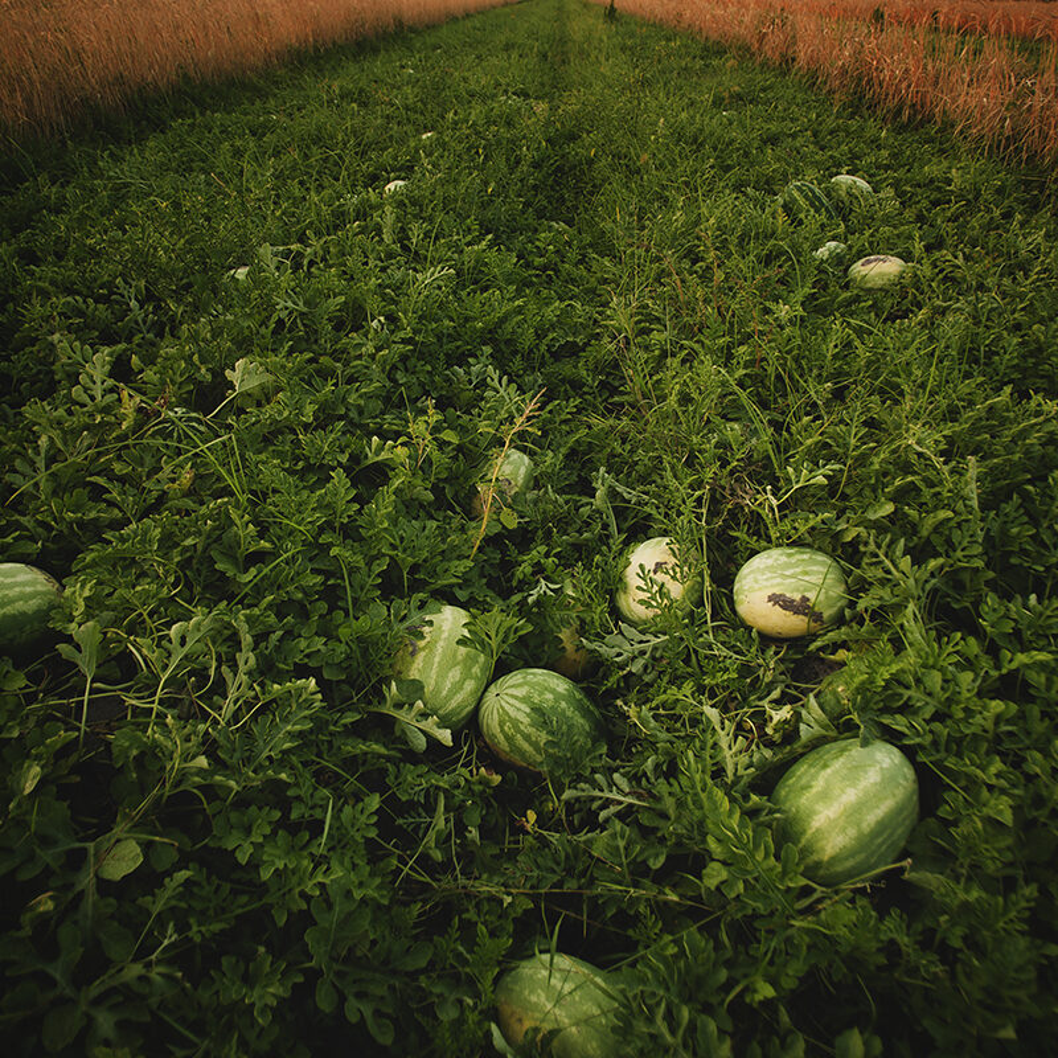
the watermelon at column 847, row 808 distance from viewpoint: 3.8 ft
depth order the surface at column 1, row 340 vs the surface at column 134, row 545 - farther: the surface at column 1, row 340
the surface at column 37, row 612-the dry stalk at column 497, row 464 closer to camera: the surface at column 37, row 612
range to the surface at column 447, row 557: 5.1 ft
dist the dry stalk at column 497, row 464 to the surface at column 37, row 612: 3.2 ft
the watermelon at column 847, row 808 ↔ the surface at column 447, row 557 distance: 2.9 ft
